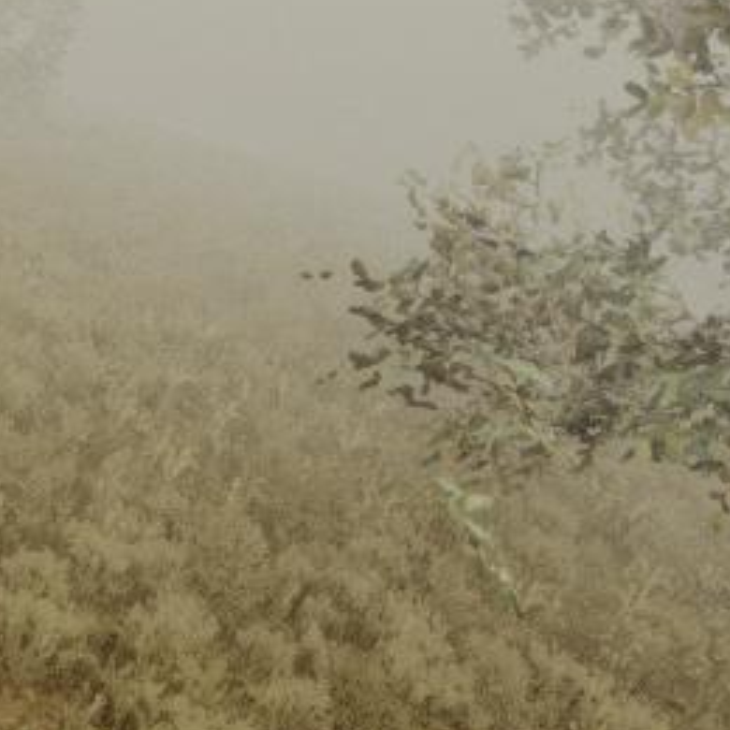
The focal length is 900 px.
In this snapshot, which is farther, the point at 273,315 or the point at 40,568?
the point at 273,315

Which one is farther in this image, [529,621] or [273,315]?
[273,315]

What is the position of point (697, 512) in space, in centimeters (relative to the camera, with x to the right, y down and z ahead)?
(401, 173, 1318)

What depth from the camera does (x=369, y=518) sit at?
8152 mm

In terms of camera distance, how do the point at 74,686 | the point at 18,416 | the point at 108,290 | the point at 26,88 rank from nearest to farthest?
the point at 74,686, the point at 18,416, the point at 108,290, the point at 26,88

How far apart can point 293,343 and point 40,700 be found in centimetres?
729

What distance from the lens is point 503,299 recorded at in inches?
290

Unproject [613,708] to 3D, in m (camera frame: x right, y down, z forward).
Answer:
(1.52, 2.21, 6.95)

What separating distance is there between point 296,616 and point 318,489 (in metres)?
1.79

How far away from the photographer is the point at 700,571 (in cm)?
1049

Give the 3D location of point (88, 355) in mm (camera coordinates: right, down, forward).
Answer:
(-2794, -93, 8748)

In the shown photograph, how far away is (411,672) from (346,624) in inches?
51.4

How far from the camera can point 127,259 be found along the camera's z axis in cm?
1342

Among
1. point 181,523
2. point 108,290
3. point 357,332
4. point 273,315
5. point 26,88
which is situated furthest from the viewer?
point 26,88

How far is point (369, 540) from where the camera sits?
796 centimetres

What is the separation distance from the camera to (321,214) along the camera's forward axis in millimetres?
28438

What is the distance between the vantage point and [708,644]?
820 cm

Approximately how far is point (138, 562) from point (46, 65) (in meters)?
21.0

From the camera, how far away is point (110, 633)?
6.08m

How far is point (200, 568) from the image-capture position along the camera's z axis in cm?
658

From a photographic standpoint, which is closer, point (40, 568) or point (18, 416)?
point (40, 568)

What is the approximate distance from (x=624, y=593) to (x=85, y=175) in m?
16.2
